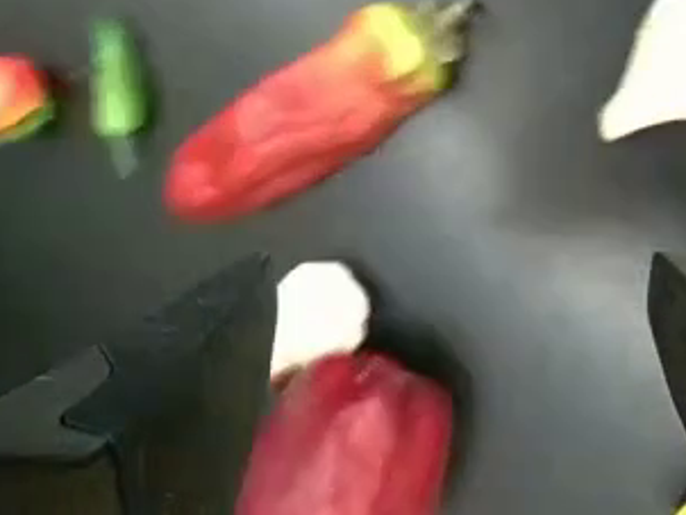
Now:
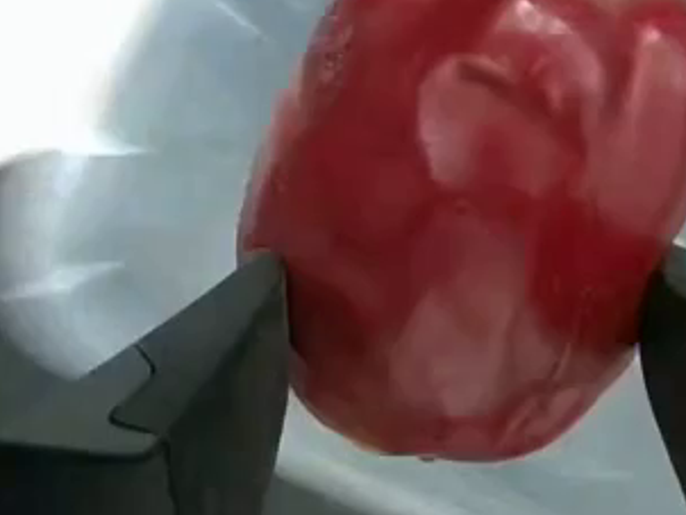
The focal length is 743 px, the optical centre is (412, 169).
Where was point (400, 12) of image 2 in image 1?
moved
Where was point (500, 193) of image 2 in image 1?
moved
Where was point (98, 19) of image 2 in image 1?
out of view
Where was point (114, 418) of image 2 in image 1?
on the gripper
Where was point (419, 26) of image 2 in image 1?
moved
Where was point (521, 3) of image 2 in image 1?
moved
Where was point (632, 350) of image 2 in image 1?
on the gripper
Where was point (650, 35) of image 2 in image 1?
moved
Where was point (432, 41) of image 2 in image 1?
moved
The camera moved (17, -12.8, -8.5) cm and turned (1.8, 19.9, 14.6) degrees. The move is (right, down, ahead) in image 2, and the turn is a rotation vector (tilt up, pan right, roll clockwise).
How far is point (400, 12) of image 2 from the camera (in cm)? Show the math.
Match in image 1: it moved, so can't triangulate
Estimated depth ≈ 9.4 cm
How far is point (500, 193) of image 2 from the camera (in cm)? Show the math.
Match in image 1: it moved, so can't triangulate
Estimated depth ≈ 9.1 cm
